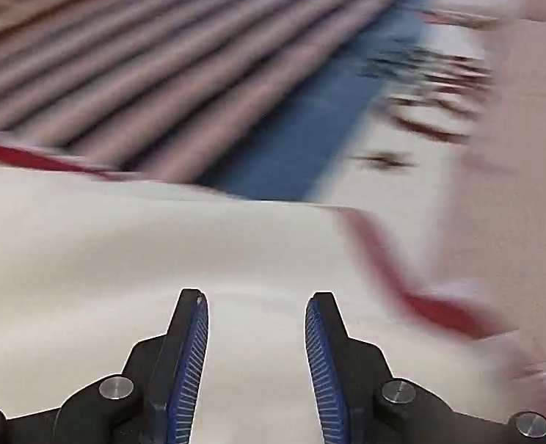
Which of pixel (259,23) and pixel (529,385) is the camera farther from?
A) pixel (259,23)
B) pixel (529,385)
A
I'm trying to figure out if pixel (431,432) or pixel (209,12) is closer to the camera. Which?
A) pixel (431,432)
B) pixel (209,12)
A
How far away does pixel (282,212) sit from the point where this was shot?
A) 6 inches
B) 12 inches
B
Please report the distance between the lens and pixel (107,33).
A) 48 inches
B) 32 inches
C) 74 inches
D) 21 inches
D
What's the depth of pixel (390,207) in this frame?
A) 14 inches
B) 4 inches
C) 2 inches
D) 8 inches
A
